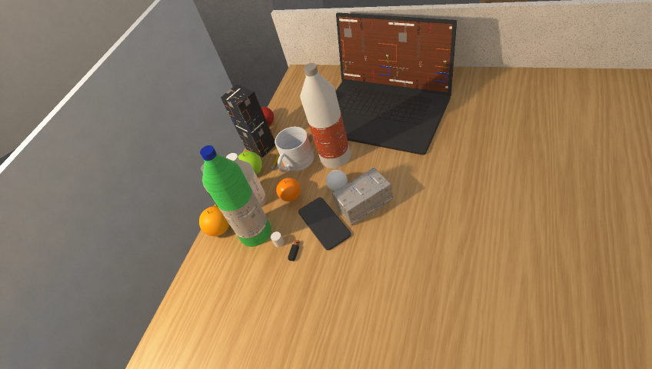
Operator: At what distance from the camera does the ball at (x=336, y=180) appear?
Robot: 1.16 metres
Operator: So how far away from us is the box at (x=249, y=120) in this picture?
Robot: 1.24 metres
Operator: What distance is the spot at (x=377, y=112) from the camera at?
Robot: 1.34 metres
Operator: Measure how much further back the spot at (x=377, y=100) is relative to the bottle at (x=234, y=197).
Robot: 0.38 metres
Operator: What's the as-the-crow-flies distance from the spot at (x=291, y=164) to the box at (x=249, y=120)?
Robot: 0.17 metres
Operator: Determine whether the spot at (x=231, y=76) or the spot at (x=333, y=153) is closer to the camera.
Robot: The spot at (x=333, y=153)
